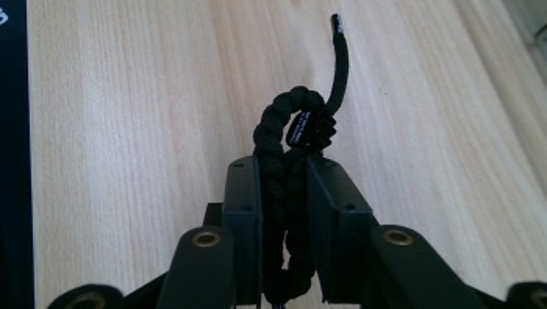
Q: distance camera the spot at (246, 74)
(a) 307 mm (b) 153 mm (c) 76 mm (d) 615 mm
A: b
Q: Checking: how far is the spot at (16, 0) from my camera right now?
(a) 326 mm (b) 138 mm (c) 212 mm
A: c
Q: distance camera the spot at (236, 35)
(a) 158 mm (b) 249 mm
A: a
Q: Which of the spot at (486, 261) or the spot at (19, 200) is the shorter distance from the camera?
(a) the spot at (19, 200) (b) the spot at (486, 261)
A: b
Q: How far into the scene is the spot at (22, 28), counting from the camera?
(a) 197 mm (b) 99 mm
A: a
